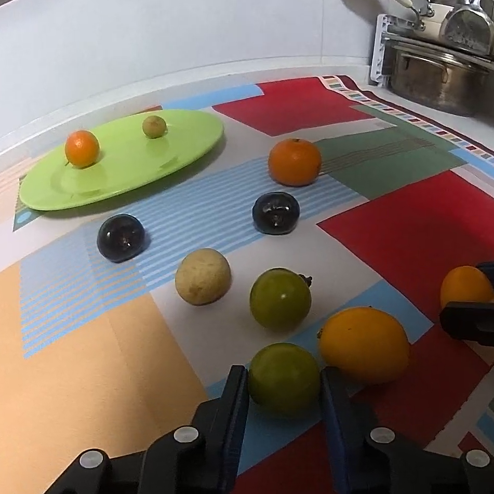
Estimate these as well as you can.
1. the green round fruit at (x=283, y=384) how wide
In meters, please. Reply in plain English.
The width of the green round fruit at (x=283, y=384) is 0.025 m.
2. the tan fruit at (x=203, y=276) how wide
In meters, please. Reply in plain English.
The width of the tan fruit at (x=203, y=276) is 0.028 m.
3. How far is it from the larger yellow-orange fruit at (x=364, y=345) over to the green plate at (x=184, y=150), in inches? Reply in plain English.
The straight-line distance between the larger yellow-orange fruit at (x=364, y=345) and the green plate at (x=184, y=150) is 9.8 in.
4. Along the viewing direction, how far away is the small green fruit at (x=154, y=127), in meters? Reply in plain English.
The small green fruit at (x=154, y=127) appears at a camera distance of 0.291 m.
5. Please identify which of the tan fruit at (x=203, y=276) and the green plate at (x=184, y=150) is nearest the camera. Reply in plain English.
Of the tan fruit at (x=203, y=276) and the green plate at (x=184, y=150), the one in front from the camera's view is the tan fruit.
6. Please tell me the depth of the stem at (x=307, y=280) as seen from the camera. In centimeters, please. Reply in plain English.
Along the camera's viewing axis, the stem at (x=307, y=280) is 15.0 cm out.
